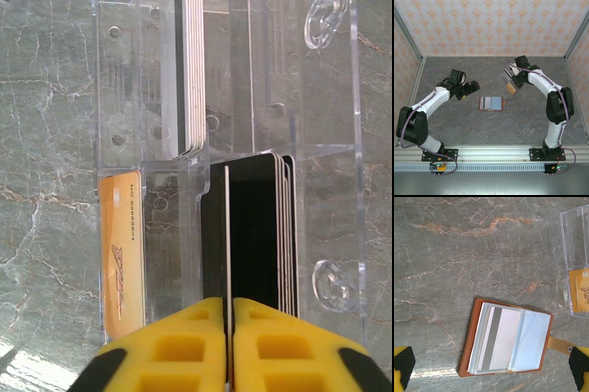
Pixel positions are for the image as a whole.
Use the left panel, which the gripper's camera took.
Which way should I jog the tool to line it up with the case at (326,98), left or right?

right

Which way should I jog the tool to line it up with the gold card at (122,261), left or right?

left

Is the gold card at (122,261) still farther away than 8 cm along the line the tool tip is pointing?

No

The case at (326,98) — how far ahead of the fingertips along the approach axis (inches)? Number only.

5.6

